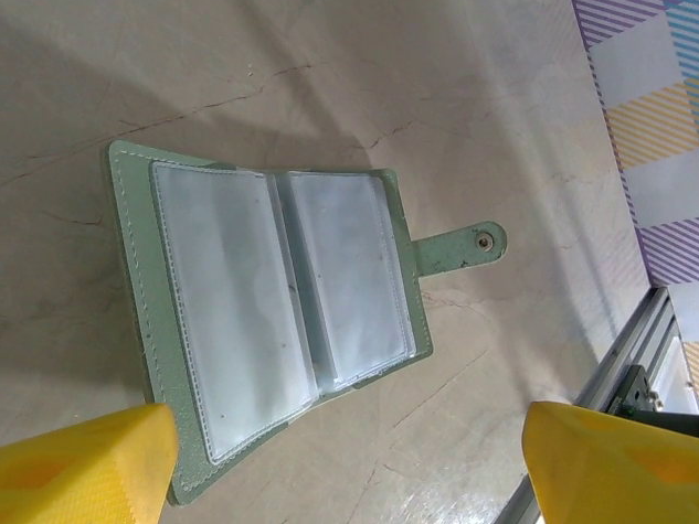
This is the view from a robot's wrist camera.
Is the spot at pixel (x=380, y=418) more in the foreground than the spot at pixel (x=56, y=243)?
no
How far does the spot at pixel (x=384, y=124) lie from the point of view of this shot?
around 25.2 cm
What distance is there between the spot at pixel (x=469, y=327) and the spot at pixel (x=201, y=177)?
around 19.5 cm
